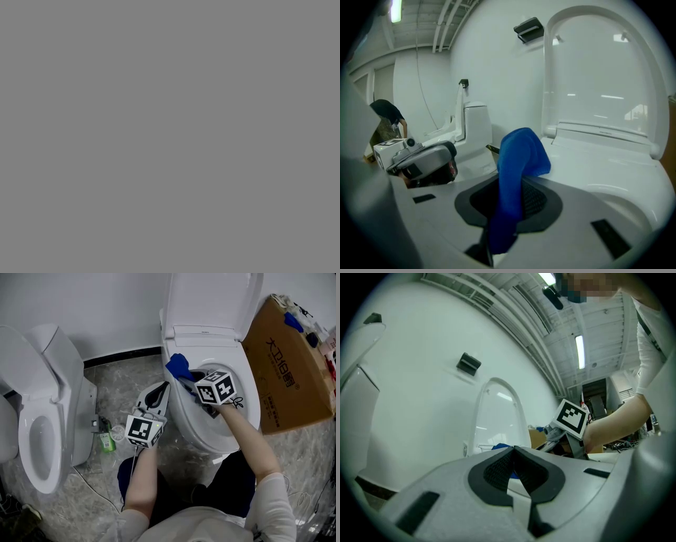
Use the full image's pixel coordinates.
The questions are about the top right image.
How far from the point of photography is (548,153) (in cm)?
16.7

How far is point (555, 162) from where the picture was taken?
0.141 metres

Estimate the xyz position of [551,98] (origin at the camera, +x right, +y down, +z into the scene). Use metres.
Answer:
(0.136, -0.119, 0.227)

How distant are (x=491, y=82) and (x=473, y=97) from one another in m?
0.477

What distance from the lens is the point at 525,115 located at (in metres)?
0.566

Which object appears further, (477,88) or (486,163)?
(477,88)

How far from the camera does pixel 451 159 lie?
0.296ft

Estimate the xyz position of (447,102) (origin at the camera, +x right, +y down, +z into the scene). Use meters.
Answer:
(-1.613, -0.838, 1.659)

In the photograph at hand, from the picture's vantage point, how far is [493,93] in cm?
71.3

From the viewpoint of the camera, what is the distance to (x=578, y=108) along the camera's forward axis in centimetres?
18.8

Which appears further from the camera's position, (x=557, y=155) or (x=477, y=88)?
(x=477, y=88)

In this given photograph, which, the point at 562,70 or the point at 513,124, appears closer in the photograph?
the point at 562,70

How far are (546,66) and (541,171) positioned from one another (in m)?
0.290

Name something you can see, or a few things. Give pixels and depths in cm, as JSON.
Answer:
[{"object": "cloth", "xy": [514, 174], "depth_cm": 9.3}]

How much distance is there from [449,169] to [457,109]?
624 mm

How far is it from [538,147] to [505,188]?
79 millimetres

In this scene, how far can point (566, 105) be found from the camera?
0.688ft

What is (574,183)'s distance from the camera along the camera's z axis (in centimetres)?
9.5
